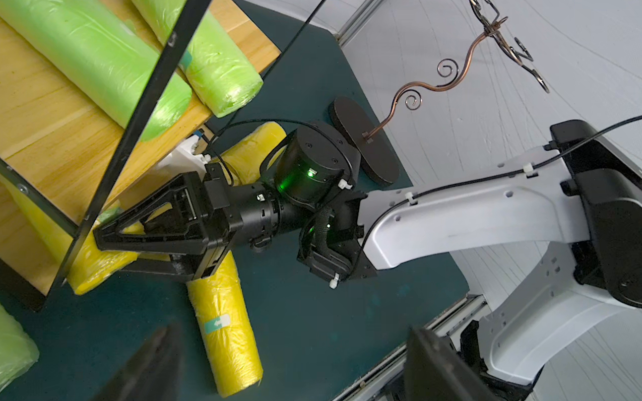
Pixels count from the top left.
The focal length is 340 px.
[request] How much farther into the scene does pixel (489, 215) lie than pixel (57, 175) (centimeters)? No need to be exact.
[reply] 13 centimetres
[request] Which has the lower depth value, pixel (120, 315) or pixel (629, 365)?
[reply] pixel (120, 315)
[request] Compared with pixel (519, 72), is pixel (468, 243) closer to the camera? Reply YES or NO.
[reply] YES
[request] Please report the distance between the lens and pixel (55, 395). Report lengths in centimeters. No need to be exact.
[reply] 28 centimetres
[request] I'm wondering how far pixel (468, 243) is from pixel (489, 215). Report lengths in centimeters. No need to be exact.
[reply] 3 centimetres
